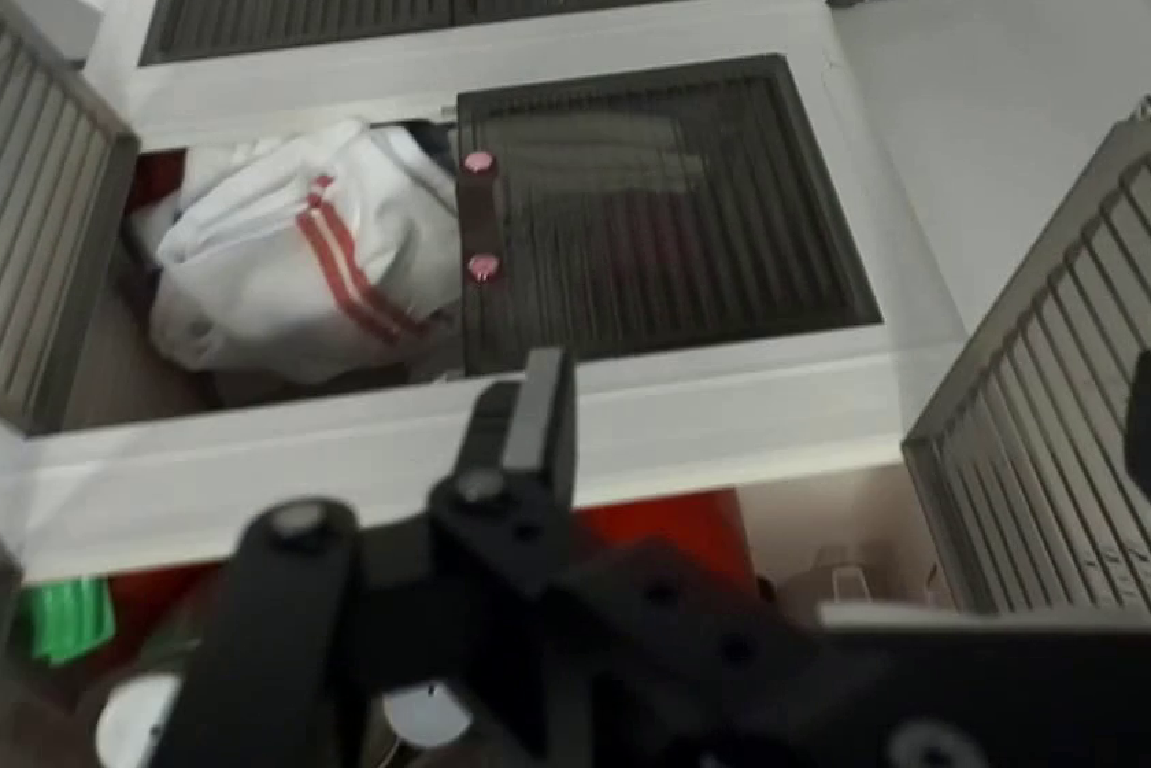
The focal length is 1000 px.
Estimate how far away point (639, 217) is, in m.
0.55
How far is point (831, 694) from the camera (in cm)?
7.8
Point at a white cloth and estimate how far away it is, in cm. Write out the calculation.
Pixel: (311, 242)
Edge pixels: (305, 135), (305, 383)
Apparent size = 383 - 135 = 248 px
Actual size ≈ 15.8 cm
Depth = focal length · actual size / apparent size = 1000 · 15.8 / 248 = 63.7 cm
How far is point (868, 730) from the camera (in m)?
0.07
